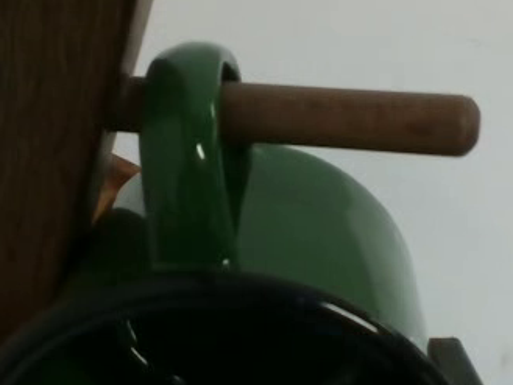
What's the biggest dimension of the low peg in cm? 4.0 centimetres
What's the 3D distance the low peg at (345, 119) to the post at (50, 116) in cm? 4.4 centimetres
